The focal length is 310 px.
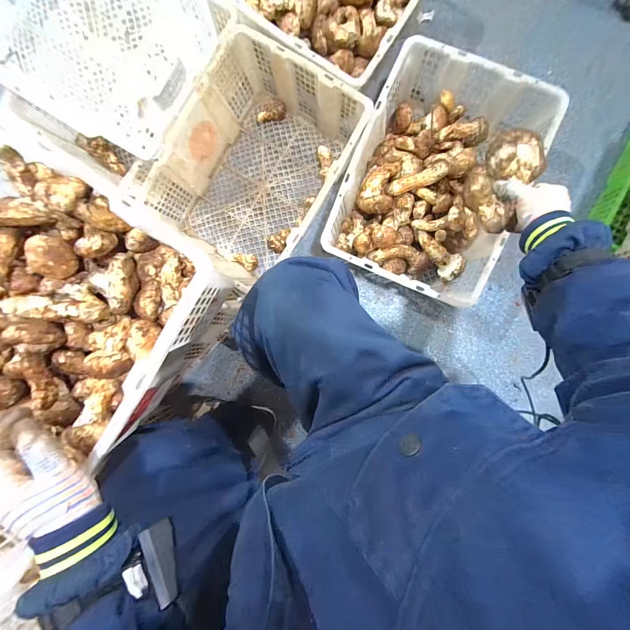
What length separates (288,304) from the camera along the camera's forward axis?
13.87 inches

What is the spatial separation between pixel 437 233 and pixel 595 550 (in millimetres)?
676

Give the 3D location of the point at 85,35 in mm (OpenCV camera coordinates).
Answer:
(-482, -587, 645)

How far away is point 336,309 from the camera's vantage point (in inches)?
14.31

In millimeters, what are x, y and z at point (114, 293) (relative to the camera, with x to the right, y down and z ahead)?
(-254, -27, 389)

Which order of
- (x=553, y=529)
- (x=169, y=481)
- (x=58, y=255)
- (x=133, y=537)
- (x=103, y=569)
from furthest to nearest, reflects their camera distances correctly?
(x=169, y=481), (x=58, y=255), (x=133, y=537), (x=103, y=569), (x=553, y=529)

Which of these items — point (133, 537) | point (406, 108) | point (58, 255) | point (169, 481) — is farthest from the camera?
point (406, 108)

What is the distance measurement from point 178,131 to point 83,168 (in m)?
0.409

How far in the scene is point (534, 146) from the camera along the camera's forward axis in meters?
0.456

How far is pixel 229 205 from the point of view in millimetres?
803

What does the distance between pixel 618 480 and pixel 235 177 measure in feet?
2.829

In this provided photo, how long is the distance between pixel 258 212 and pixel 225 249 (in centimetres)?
13.1

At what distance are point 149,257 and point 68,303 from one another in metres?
0.112

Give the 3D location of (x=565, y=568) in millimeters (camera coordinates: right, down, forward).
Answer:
(89, 90, 109)

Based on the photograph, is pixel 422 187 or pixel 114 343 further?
pixel 422 187

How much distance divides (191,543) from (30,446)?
0.210 metres

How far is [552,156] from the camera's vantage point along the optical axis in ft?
2.478

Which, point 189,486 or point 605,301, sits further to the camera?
point 189,486

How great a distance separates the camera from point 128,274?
0.405 meters

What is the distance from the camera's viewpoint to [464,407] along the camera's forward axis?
0.592 ft

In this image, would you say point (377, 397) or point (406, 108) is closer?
point (377, 397)

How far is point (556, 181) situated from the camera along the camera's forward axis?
0.757 meters

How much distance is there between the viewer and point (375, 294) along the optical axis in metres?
0.800
